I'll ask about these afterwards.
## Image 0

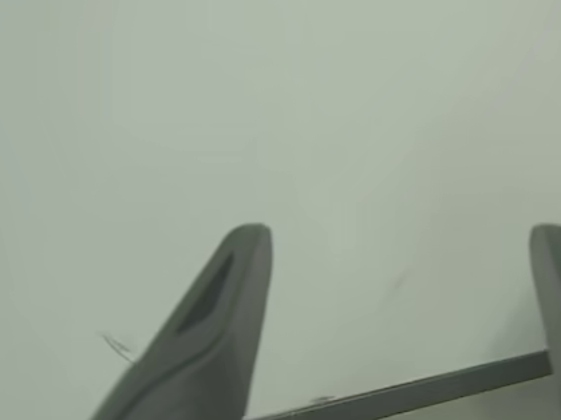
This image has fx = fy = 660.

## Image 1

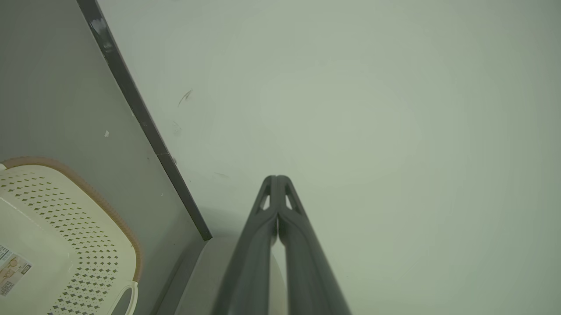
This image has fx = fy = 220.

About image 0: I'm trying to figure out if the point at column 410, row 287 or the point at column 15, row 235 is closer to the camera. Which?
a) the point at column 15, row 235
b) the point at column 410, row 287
a
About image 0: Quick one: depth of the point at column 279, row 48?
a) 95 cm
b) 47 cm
b
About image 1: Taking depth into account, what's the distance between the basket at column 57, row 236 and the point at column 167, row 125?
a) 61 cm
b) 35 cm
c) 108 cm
b
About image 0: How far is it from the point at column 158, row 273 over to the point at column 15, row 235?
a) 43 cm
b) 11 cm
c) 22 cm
b
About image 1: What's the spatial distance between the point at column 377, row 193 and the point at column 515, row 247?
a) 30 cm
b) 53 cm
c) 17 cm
b
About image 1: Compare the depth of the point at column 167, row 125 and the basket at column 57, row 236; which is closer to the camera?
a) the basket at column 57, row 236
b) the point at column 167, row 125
a
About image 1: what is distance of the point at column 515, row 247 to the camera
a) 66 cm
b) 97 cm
a
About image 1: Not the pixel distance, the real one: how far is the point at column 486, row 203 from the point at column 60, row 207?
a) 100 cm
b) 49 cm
a
